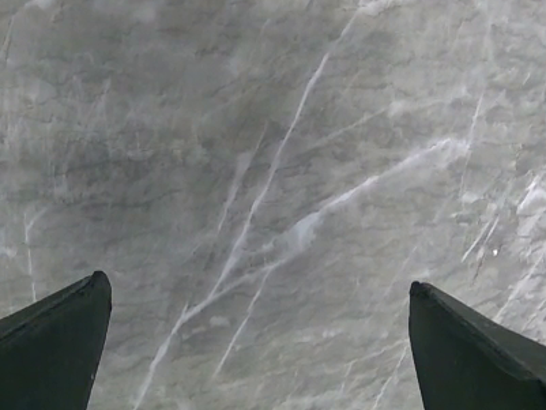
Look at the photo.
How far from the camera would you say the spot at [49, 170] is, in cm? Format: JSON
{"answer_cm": 18.8}

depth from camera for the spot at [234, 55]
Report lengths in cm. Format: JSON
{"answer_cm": 19.9}

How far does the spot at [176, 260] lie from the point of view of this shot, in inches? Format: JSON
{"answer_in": 8.6}

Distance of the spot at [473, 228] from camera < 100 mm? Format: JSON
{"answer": false}

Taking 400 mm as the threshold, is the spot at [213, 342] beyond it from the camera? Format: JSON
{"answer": false}

